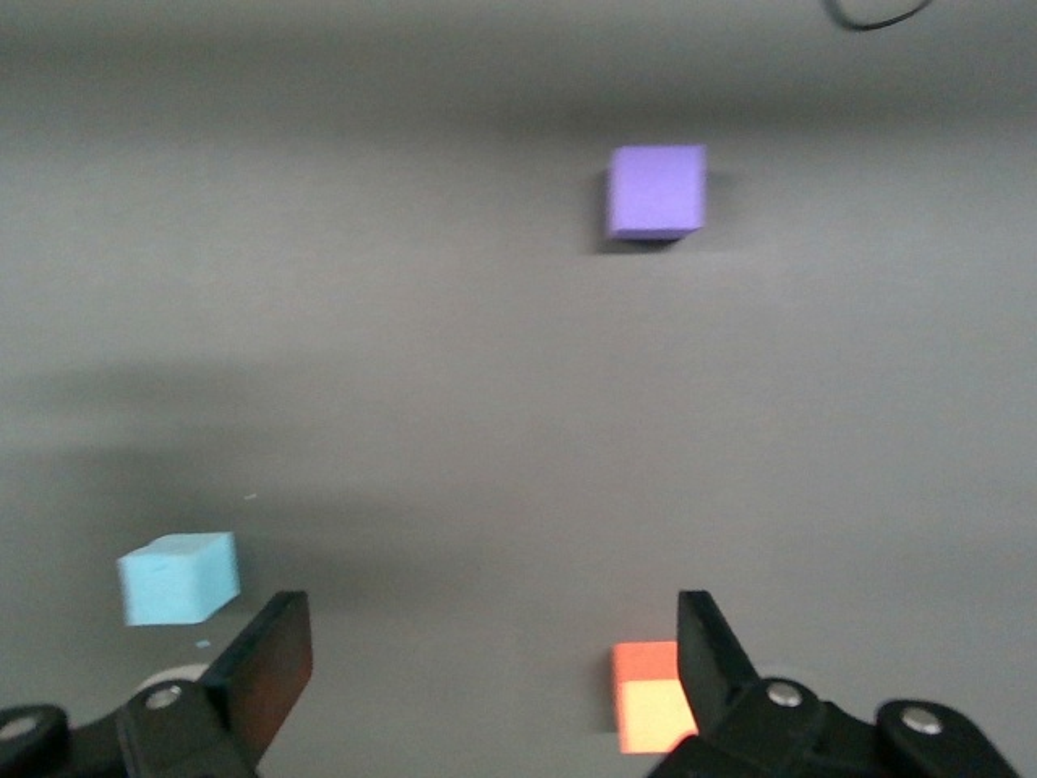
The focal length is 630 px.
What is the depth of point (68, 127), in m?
0.54
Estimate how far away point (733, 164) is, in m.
0.51
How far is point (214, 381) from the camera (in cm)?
55.2
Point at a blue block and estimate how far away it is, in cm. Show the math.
Pixel: (179, 579)
Edge pixels: (174, 536), (185, 623)
Apparent size = sqrt((185 - 174)**2 + (623 - 536)**2) = 88 px
Physical size ~ 7.7 cm
Distance = focal length * physical size / apparent size = 630 * 7.7 / 88 = 55.1 cm
